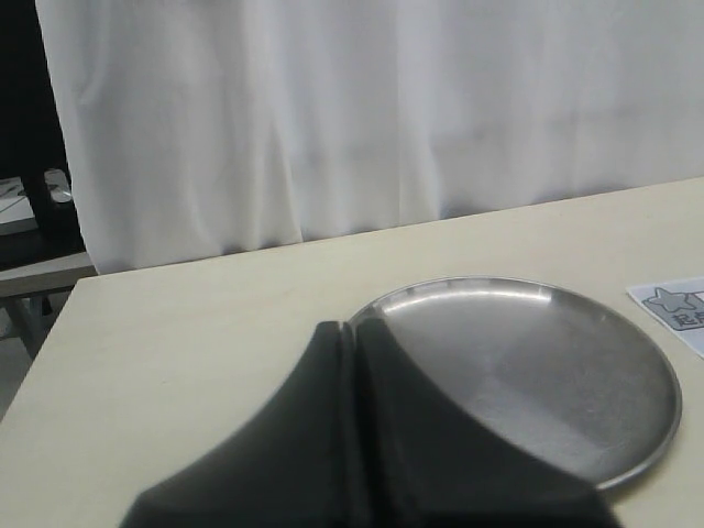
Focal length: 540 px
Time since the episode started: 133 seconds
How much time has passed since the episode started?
133 seconds
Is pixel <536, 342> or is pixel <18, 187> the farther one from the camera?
Pixel <18, 187>
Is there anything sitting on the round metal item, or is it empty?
The round metal item is empty.
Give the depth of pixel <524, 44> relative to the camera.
64.3 cm
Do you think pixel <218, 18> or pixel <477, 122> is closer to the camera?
Pixel <218, 18>
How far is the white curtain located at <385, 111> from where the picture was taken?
64.9 cm
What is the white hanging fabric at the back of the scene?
A curtain
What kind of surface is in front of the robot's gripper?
It is a plain, pale cream tabletop.
